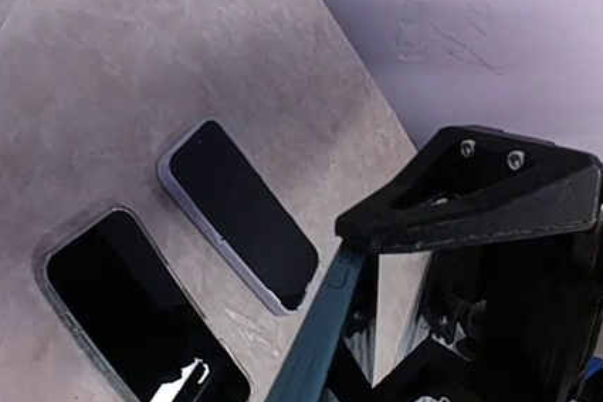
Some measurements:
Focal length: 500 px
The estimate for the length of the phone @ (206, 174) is 0.150 meters.
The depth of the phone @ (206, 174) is 0.345 meters.
